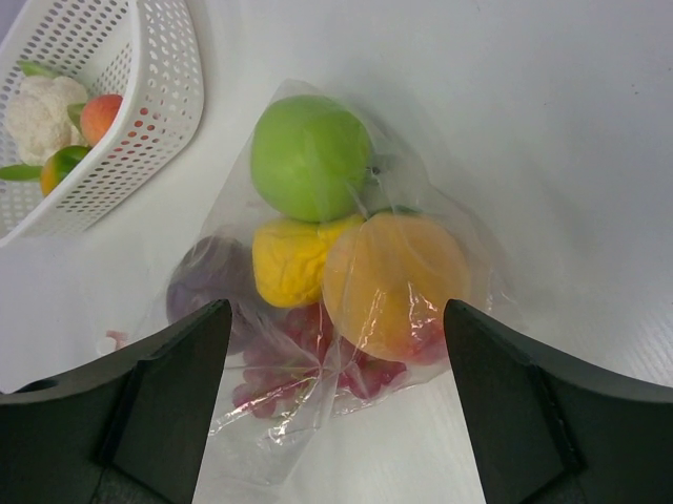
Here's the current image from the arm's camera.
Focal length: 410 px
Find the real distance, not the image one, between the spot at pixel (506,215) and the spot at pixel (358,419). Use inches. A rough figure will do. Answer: around 7 in
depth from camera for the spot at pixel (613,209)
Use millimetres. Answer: around 209 mm
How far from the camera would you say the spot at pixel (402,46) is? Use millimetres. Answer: around 282 mm
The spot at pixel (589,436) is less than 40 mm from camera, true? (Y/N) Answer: N
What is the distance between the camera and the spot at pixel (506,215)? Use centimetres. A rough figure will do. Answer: around 24 cm
